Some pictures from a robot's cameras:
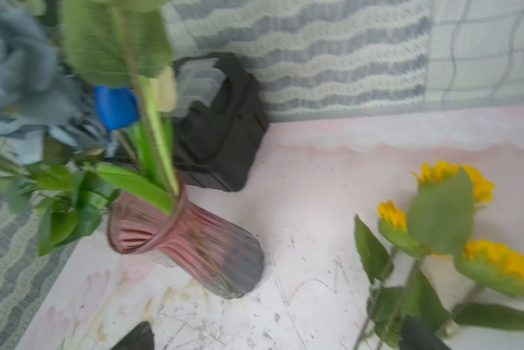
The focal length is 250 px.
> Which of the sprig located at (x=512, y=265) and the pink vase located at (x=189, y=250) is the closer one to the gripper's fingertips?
the pink vase
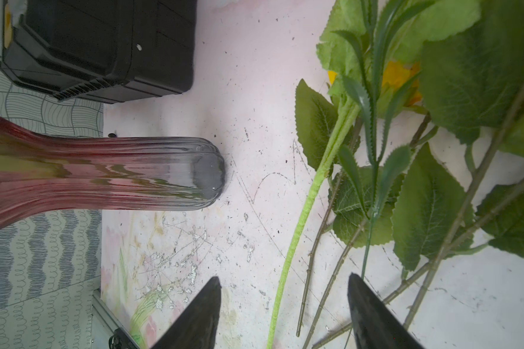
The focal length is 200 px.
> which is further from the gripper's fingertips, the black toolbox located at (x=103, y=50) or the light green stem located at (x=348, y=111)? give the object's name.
the black toolbox
